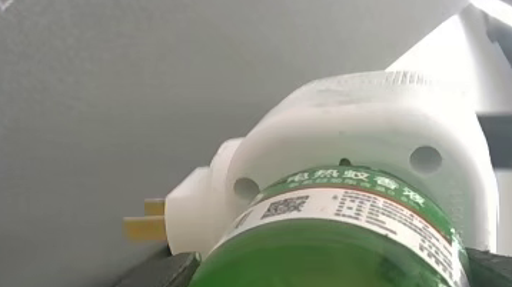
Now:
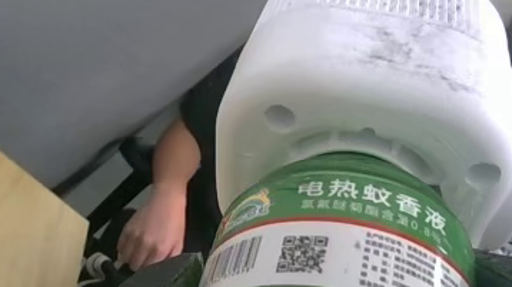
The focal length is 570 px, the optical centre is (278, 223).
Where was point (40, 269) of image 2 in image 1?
out of view
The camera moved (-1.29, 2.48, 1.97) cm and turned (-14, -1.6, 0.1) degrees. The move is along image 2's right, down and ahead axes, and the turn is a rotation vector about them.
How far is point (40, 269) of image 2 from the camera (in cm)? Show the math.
In image 1: out of view, so can't triangulate
Depth ≈ 43.3 cm
